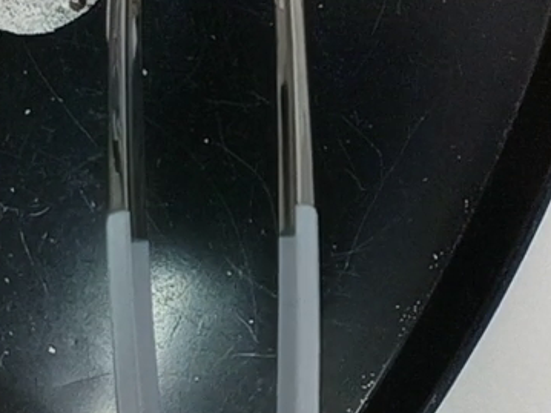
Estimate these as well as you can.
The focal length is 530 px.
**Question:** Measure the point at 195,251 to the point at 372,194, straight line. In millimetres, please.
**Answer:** about 66 mm

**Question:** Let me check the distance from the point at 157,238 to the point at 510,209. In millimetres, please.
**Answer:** about 127 mm

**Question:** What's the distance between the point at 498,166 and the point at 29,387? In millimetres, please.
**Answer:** about 203 mm

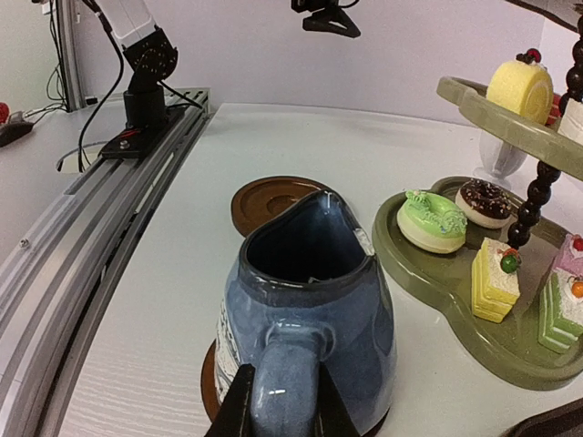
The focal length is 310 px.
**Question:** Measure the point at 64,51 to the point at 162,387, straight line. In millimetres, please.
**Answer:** about 691 mm

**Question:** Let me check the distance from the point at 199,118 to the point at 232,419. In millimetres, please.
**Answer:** about 532 mm

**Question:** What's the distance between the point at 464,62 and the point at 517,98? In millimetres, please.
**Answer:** about 492 mm

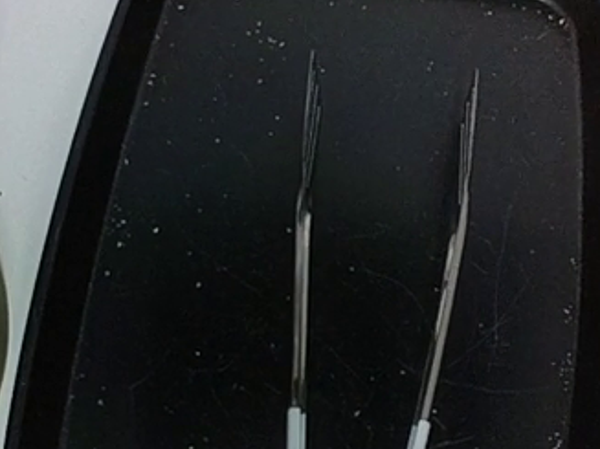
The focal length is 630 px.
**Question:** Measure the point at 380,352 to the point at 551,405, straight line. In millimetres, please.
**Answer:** about 77 mm

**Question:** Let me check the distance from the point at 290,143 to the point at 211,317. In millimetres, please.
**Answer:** about 85 mm

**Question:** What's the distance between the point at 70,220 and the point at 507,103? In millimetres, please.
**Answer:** about 205 mm

